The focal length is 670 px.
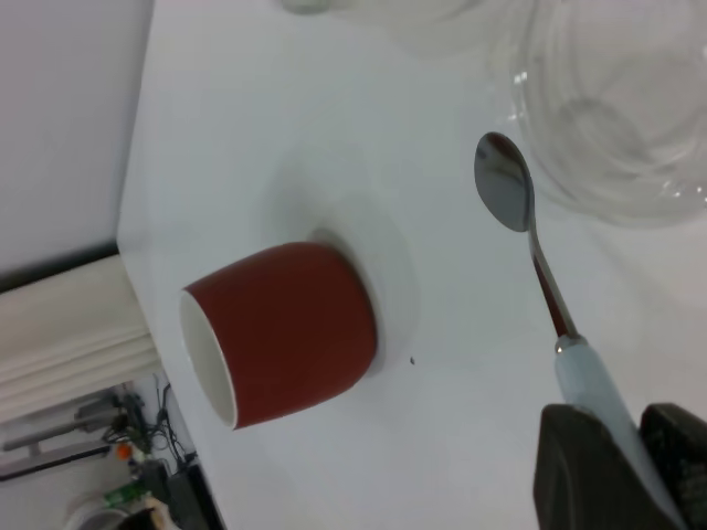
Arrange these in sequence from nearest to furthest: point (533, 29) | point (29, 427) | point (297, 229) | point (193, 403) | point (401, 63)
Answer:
1. point (533, 29)
2. point (401, 63)
3. point (297, 229)
4. point (193, 403)
5. point (29, 427)

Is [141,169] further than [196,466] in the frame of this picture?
No

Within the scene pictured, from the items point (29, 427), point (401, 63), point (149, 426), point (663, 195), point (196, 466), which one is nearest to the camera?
point (663, 195)

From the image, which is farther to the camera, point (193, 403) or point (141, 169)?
point (193, 403)

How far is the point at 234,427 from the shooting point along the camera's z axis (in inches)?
14.10

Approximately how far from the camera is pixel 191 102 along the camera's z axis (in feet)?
1.721

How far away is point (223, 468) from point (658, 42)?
74.7cm

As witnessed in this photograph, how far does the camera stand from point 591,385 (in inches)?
4.95

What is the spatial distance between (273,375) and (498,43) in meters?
0.191

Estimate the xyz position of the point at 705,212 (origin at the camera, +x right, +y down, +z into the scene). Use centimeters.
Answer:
(10.1, -1.7, 19.1)

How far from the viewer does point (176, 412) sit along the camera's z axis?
139.0 centimetres

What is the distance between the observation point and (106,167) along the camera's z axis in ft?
2.486

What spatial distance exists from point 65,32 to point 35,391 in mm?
559

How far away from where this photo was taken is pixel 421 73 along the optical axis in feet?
0.916

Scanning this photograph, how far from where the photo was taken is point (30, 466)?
1.685 m

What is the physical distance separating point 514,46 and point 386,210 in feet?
0.382

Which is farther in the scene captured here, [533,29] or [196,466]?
[196,466]

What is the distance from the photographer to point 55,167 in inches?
28.15

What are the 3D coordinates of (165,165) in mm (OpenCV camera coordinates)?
(-172, -101, 639)

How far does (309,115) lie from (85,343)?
673 mm

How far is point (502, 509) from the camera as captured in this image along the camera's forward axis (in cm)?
32.5

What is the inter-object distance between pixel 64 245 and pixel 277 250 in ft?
2.102

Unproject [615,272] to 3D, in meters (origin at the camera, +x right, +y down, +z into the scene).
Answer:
(0.089, 0.000, 0.224)
